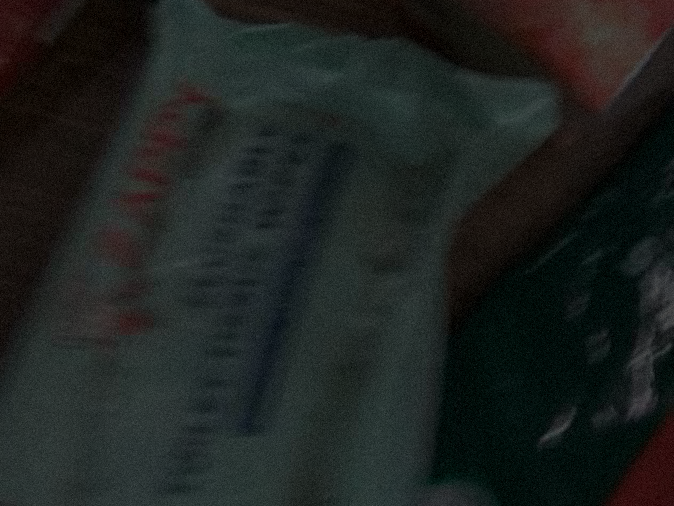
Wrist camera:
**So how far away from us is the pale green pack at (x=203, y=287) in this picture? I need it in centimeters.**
11.6

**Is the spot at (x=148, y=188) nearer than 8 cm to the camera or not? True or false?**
false

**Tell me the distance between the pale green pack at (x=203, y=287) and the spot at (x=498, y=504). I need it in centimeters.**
6.9

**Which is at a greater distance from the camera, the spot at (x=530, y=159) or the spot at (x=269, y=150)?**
spot at (x=530, y=159)

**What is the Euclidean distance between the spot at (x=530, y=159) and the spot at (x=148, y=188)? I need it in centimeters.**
7.9

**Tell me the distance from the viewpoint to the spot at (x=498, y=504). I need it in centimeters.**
13.1

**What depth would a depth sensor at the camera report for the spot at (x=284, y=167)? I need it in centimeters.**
11.7

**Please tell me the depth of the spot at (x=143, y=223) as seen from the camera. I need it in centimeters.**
11.8

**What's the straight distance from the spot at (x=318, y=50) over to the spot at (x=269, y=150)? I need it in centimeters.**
2.2

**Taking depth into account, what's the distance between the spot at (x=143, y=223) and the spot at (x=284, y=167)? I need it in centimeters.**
2.4

